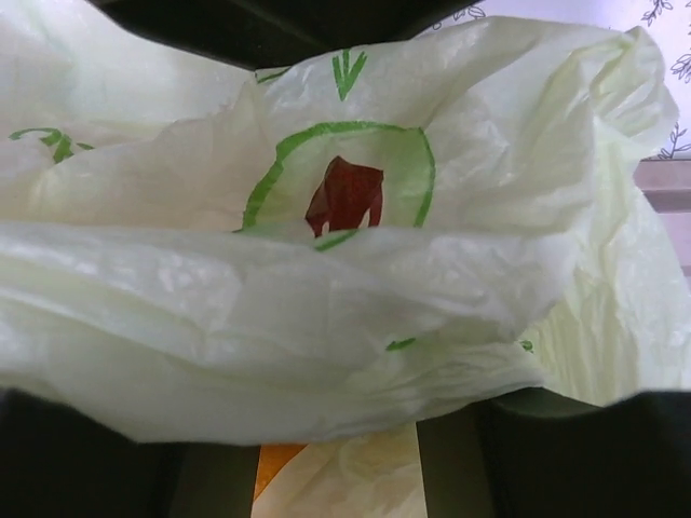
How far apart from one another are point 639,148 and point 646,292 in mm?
43

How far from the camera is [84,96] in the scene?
0.496 ft

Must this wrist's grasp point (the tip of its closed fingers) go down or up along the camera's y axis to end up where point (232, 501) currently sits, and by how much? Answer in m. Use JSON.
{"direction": "down", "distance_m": 0.034}

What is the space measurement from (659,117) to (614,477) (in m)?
0.118

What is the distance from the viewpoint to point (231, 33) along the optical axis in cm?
9.1

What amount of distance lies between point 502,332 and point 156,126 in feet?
0.451

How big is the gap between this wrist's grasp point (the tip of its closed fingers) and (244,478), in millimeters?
61

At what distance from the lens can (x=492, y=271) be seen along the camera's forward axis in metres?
0.077

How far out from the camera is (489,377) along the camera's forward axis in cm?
7.6

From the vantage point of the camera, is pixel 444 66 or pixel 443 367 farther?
pixel 444 66

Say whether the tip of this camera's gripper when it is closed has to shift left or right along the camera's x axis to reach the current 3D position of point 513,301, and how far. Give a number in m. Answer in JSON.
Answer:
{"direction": "right", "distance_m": 0.032}

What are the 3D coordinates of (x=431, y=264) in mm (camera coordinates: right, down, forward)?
(15, 0, 74)

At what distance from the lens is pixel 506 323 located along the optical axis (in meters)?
0.077

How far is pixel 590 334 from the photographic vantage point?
0.419 ft

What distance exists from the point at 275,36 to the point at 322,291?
2.47 inches

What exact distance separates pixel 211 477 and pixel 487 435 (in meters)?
0.051

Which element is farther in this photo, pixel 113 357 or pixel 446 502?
pixel 446 502

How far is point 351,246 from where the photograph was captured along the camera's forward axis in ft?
0.241

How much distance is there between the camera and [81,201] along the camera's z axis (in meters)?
0.113

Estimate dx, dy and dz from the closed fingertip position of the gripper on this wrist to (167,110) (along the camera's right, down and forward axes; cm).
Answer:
(-6.3, -7.5, 0.4)

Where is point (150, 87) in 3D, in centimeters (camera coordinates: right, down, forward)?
(-7.0, -6.3, 15.2)

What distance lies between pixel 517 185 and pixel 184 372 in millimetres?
77

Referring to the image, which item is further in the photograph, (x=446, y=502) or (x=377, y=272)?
(x=446, y=502)

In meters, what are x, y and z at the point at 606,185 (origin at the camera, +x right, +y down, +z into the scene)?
(0.075, -0.023, 0.120)

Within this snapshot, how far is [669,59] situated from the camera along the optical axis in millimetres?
157
